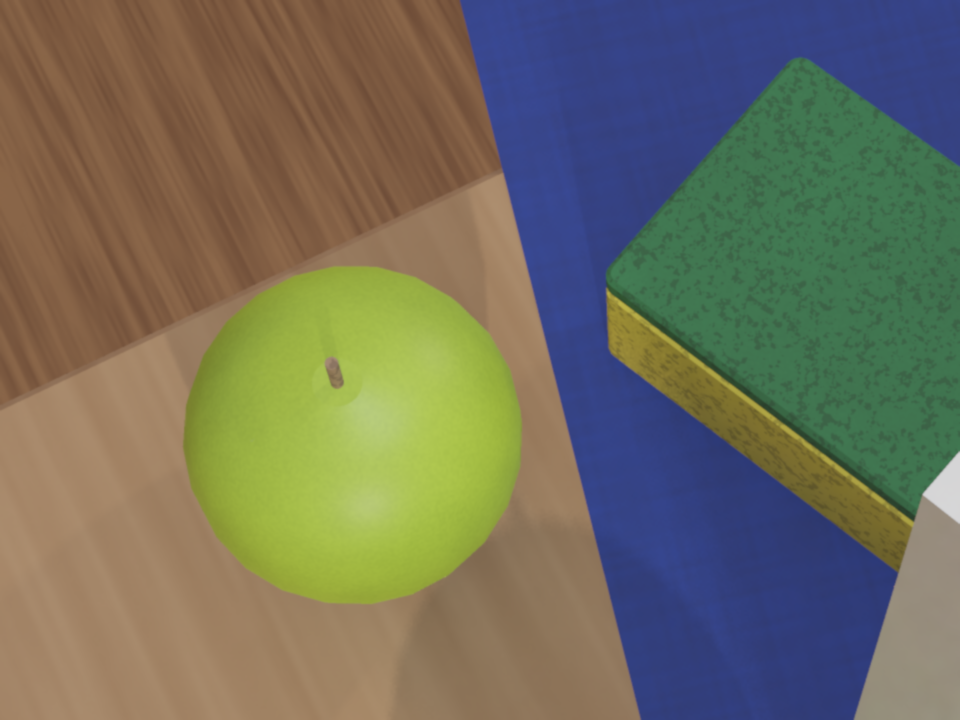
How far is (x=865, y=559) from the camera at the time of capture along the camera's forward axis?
555 millimetres

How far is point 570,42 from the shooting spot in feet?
1.961

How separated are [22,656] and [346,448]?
0.308 ft

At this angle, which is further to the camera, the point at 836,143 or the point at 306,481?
the point at 836,143

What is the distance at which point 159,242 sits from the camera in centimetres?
149.6

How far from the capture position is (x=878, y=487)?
1.700 ft

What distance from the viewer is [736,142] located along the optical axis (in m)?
0.543

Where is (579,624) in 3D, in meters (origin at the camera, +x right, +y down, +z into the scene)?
(0.020, 0.052, 0.554)

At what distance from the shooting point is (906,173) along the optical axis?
1.767 ft

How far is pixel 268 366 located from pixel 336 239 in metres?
0.980

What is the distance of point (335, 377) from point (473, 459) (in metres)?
0.031

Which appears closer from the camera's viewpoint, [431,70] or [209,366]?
[209,366]

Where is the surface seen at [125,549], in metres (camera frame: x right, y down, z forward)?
(-0.071, 0.038, 0.564)

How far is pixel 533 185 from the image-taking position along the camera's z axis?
1.925 ft

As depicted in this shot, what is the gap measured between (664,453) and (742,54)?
0.090 m

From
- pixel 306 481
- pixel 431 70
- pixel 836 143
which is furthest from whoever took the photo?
pixel 431 70

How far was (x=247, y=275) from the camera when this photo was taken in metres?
1.487

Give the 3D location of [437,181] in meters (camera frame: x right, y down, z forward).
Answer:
(-0.023, -0.095, 1.500)

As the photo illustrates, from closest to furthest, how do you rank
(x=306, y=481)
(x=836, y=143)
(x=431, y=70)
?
1. (x=306, y=481)
2. (x=836, y=143)
3. (x=431, y=70)

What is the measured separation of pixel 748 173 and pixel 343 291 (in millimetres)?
82

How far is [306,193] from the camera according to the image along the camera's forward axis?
150.2 cm

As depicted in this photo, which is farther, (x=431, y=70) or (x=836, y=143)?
(x=431, y=70)
